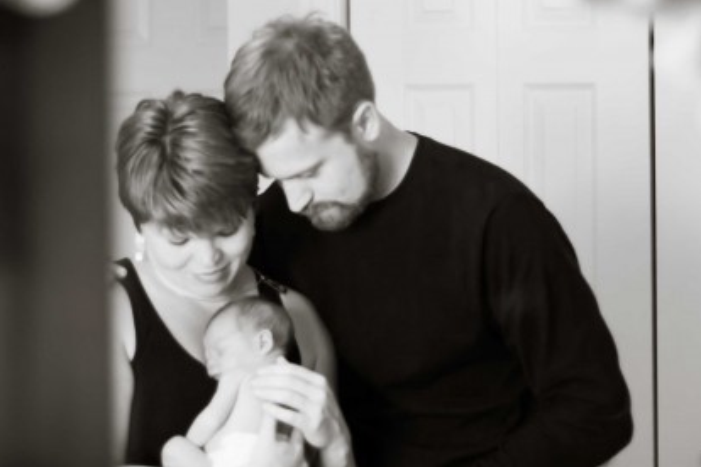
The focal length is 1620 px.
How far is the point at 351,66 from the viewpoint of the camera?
6.34ft

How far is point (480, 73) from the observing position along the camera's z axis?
3.02m

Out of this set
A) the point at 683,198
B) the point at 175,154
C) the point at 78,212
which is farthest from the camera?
the point at 683,198

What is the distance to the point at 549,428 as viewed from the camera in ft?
6.60

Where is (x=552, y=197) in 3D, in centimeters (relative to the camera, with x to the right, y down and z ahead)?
(37, -7, 300)

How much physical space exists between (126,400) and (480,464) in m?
0.45

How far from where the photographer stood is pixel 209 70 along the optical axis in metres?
3.10

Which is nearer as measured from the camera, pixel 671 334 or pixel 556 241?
pixel 556 241

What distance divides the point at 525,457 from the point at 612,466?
1.02m

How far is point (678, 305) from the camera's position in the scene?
2.93 m

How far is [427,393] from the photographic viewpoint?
82.4 inches

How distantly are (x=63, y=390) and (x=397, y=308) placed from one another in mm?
1497

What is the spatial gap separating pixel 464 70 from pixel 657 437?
0.76m

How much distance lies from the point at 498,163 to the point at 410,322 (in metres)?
1.03

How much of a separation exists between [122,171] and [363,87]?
31cm

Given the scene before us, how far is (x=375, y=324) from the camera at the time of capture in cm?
207

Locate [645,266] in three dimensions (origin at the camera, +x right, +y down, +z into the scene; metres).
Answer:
(0.54, 0.06, 2.94)

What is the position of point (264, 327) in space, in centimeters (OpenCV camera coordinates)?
(-10, 11, 195)

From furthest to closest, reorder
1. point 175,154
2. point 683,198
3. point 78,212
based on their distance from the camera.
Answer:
point 683,198 → point 175,154 → point 78,212

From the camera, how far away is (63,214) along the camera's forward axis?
22.1 inches

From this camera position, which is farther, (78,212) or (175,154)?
(175,154)

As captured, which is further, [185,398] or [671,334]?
[671,334]

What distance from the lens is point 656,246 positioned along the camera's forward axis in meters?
2.94
